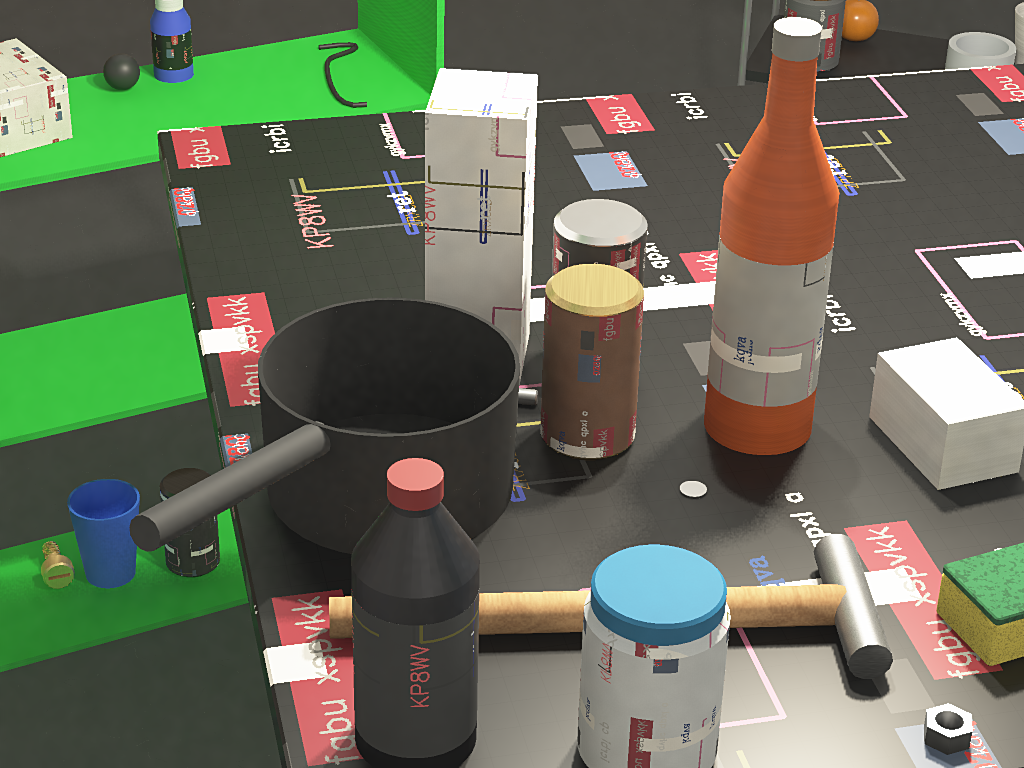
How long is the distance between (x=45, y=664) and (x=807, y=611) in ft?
4.55

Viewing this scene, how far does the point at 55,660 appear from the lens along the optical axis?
2.49 m

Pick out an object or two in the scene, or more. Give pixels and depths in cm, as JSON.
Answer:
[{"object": "bottle", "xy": [415, 628], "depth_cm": 114.6}, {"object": "box", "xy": [948, 413], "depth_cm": 143.2}]

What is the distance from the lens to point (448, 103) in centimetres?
145.4

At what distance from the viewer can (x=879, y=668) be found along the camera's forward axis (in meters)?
1.28

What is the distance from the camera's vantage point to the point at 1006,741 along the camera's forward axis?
48.85 inches

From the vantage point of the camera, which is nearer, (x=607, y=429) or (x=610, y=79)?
(x=607, y=429)

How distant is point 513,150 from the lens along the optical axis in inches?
57.12

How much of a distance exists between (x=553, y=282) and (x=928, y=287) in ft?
1.28

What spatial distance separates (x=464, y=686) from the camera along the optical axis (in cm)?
118.6

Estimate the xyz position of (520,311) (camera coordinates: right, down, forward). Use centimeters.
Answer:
(0.6, -5.1, 151.8)

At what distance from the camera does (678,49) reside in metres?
4.00

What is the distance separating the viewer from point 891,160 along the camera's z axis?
187.3cm

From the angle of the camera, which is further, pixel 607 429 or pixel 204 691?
pixel 204 691

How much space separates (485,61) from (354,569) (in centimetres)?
287.0

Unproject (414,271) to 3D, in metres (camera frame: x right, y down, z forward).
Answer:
(-0.077, -0.088, 1.689)

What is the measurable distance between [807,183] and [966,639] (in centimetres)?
30.6

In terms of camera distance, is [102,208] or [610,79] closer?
[102,208]
